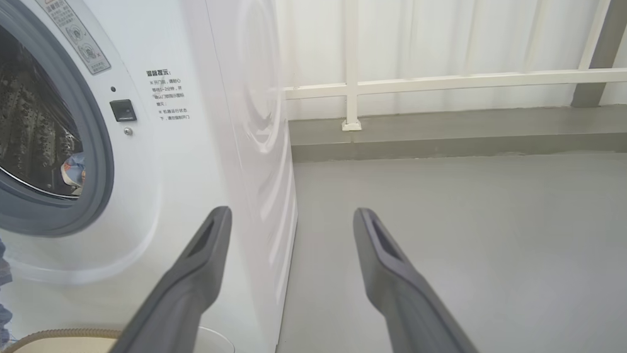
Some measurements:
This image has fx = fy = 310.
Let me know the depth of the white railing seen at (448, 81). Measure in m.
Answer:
1.187 metres
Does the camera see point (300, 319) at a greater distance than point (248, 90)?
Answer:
yes
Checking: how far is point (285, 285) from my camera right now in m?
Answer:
0.657 metres
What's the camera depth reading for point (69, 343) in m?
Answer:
0.447 metres
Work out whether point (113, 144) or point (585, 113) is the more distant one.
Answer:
point (585, 113)
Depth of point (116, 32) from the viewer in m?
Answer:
0.252 metres
